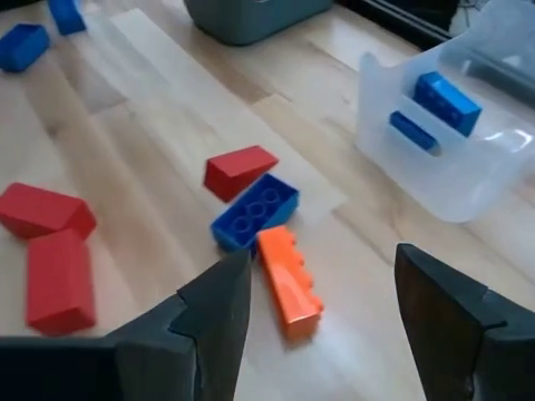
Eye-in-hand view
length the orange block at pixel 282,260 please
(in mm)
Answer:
70 mm
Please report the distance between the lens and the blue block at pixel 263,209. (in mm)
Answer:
265 mm
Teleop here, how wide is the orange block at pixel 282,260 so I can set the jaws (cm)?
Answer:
2.4 cm
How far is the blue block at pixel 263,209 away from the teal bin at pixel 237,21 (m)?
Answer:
0.251 m
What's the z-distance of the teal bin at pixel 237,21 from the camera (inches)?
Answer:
15.8 in
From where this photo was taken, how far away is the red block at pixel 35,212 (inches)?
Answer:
9.9 in
